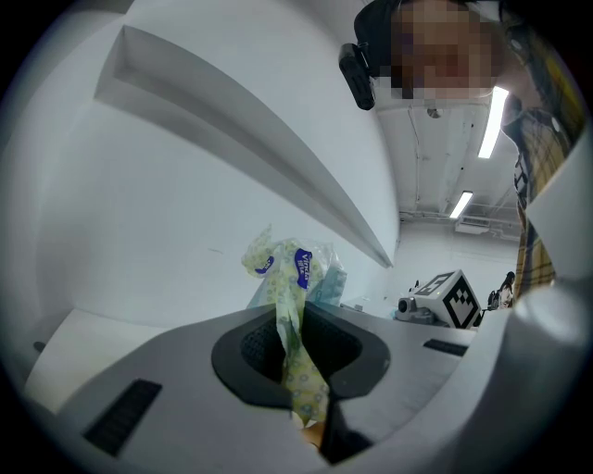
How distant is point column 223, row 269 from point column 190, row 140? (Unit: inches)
It's about 16.5 inches.
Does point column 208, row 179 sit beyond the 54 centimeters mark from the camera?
no
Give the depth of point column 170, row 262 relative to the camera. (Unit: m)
0.312 meters or so.
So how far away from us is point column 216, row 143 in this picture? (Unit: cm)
Its depth is about 35.3 centimeters.
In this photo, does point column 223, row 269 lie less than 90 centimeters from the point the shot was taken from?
yes
